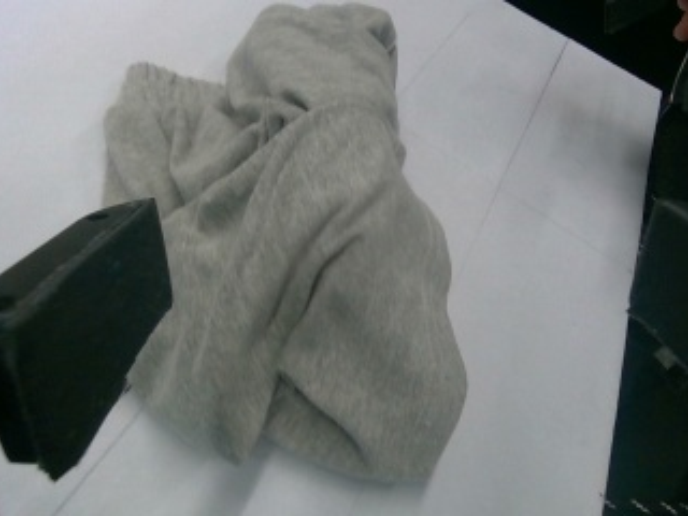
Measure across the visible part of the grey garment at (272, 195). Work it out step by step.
Real span ≈ 18.4 cm
Edge pixels: (251, 32), (308, 456)
Span in pixels = √((308 - 251)² + (456 - 32)²) = 428 px
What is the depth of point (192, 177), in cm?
19.5
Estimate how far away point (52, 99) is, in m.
0.24
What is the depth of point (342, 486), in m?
0.19
